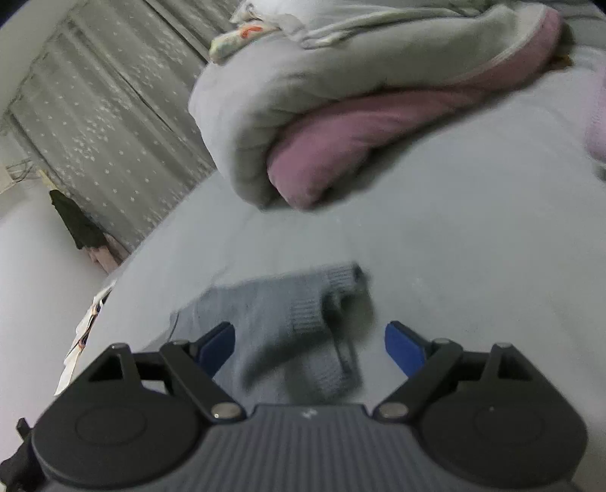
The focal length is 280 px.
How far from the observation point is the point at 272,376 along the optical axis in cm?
15.3

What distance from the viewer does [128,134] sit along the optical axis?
180.9cm

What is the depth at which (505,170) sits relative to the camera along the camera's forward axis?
0.164m

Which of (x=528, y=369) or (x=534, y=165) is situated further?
(x=534, y=165)

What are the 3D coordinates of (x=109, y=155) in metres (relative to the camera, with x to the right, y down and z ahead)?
(-1.718, -0.903, 1.854)

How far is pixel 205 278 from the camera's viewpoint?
0.391 meters

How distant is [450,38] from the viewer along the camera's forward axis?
191 millimetres

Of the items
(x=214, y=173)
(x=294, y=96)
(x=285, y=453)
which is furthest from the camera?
(x=214, y=173)

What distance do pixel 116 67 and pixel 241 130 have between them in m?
2.361

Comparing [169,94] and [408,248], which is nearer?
[408,248]

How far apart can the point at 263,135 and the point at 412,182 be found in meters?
0.168

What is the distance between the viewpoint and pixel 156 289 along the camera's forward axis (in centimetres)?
52.8

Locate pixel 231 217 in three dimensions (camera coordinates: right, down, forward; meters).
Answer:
(-0.144, -0.081, 0.510)

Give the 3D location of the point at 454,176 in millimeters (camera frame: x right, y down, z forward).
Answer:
(115, -67, 196)

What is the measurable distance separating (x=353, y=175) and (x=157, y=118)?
7.250ft

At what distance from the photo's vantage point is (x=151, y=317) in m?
0.441

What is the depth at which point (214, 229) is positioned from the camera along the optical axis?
52.8 cm

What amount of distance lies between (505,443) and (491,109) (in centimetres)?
31.2

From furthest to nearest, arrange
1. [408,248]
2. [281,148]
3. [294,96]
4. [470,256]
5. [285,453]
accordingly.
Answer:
[281,148]
[294,96]
[408,248]
[470,256]
[285,453]

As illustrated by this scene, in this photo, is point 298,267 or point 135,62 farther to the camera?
point 135,62

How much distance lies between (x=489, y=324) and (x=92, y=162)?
2.798 m

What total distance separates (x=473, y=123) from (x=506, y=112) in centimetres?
4.1

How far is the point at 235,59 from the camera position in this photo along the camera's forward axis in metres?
0.336
